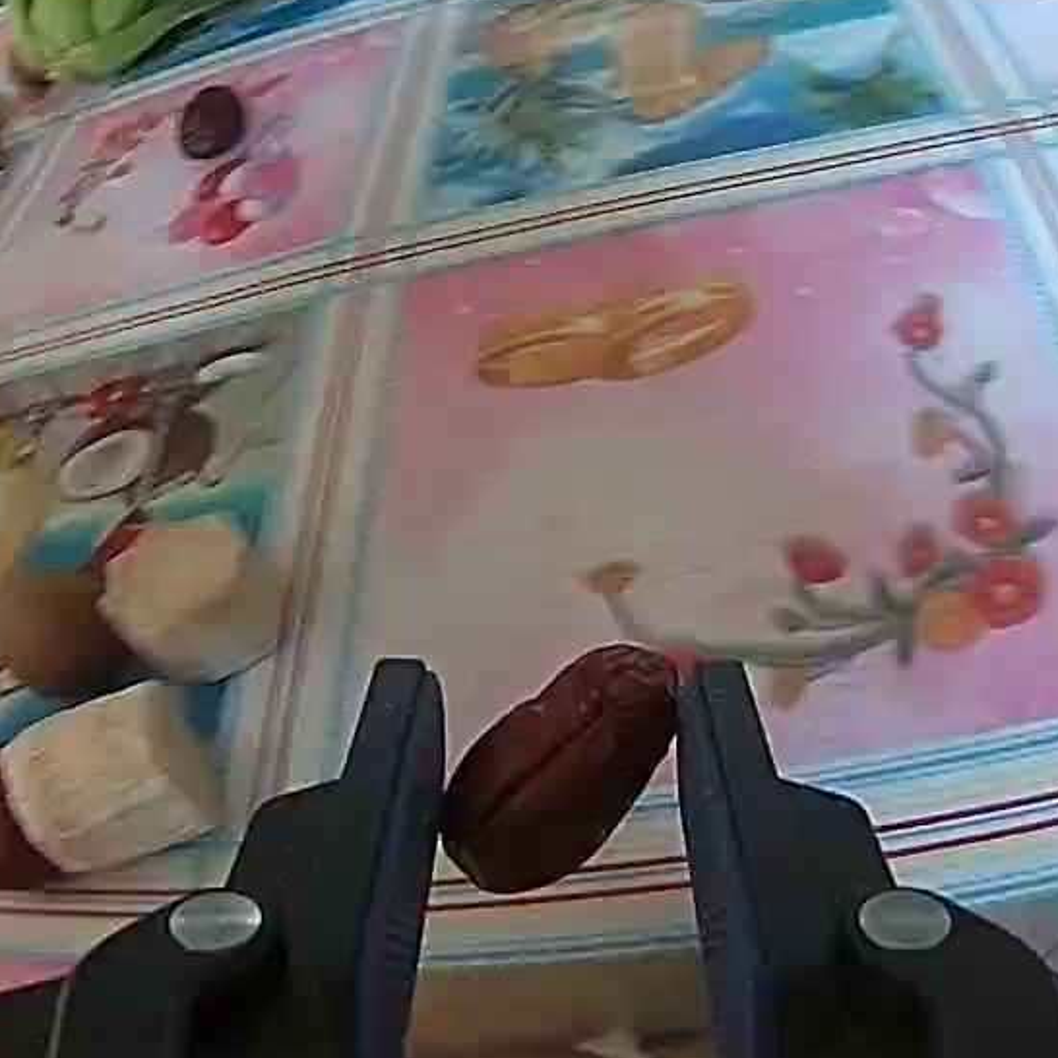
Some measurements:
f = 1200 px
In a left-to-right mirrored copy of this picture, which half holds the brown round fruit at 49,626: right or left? right
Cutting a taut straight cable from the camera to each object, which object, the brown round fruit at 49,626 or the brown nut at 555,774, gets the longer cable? the brown round fruit
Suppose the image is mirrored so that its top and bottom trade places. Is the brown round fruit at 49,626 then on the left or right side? left
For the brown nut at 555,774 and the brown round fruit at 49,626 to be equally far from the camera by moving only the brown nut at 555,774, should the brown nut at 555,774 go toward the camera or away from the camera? away from the camera
